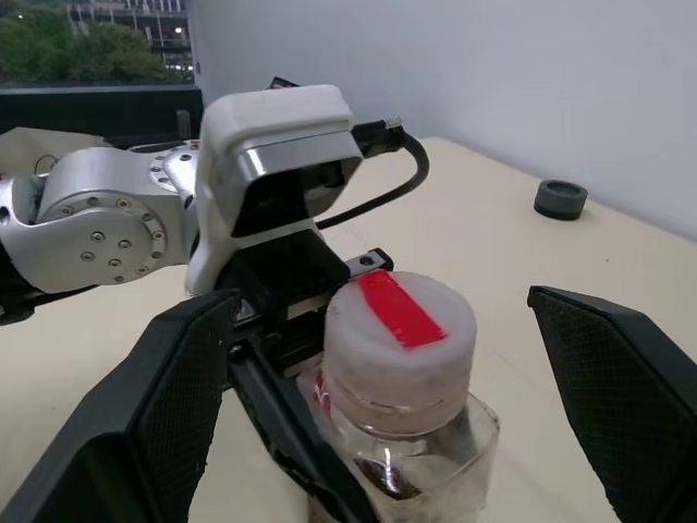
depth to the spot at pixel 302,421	0.132 m
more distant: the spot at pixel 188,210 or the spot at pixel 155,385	the spot at pixel 188,210
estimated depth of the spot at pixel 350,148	0.134 m
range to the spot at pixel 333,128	0.134 m
